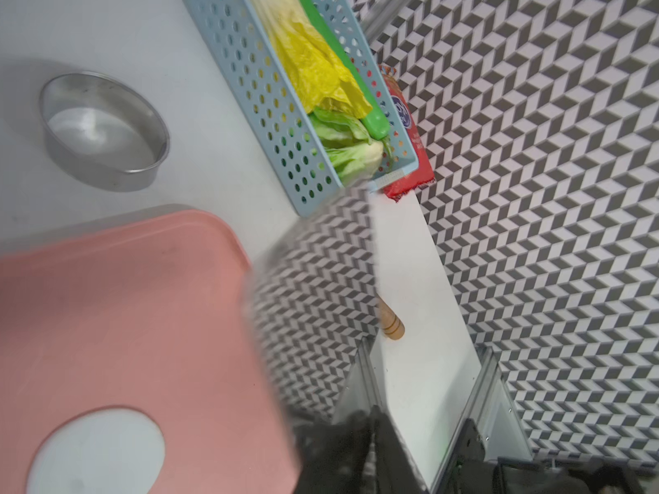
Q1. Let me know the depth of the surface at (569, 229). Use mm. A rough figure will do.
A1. Roughly 496 mm from the viewpoint.

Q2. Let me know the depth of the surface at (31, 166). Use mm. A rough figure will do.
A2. Roughly 208 mm from the viewpoint.

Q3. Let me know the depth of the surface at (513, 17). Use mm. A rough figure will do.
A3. Roughly 473 mm from the viewpoint.

